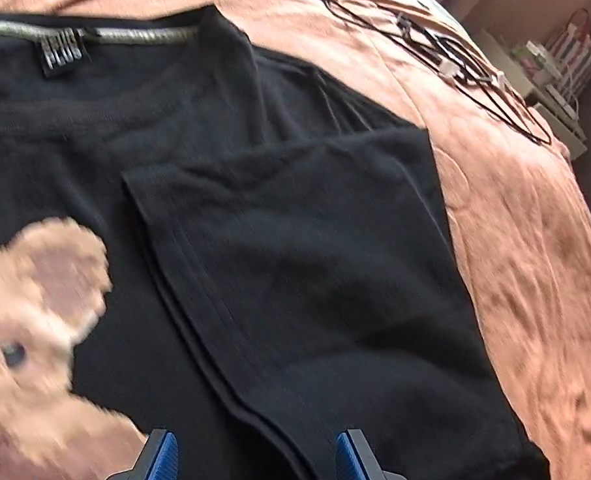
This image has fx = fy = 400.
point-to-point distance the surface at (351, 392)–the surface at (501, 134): 34 centimetres
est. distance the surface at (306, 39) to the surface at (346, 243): 19 centimetres
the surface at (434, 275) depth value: 22 centimetres
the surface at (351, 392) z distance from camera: 16 centimetres
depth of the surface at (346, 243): 20 centimetres
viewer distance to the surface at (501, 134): 38 centimetres
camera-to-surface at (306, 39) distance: 30 centimetres
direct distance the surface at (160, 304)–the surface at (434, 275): 15 centimetres
